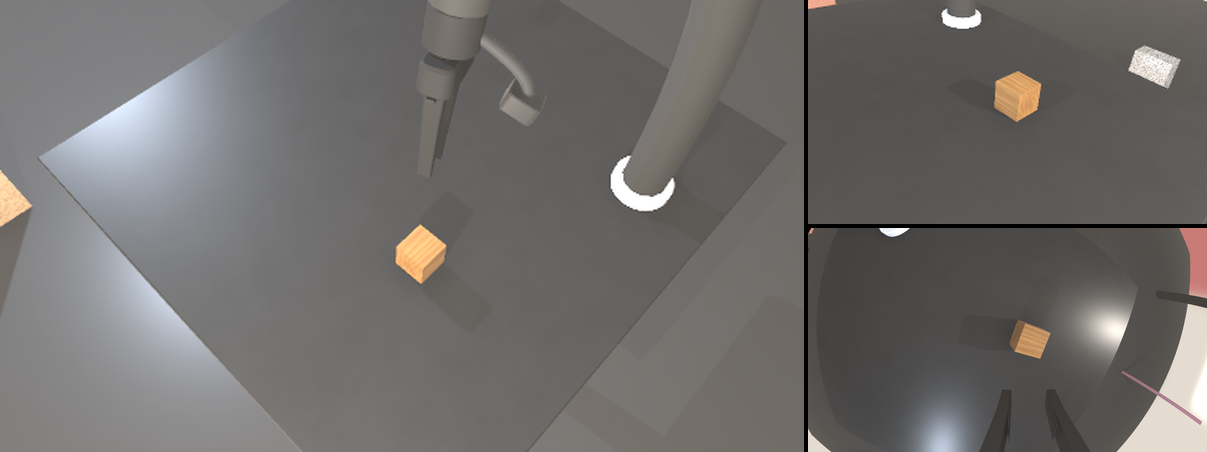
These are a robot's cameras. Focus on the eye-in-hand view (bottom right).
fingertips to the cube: 13cm
